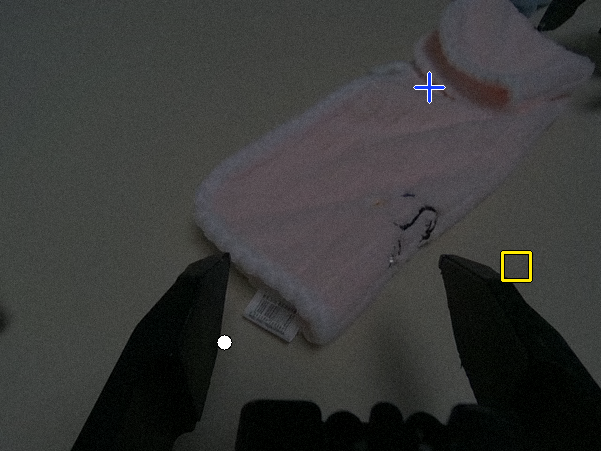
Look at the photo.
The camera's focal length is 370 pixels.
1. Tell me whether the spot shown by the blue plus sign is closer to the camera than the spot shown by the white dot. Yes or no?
no
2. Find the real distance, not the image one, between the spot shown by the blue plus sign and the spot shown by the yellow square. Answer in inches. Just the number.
6
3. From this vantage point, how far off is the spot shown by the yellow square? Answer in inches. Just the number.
7
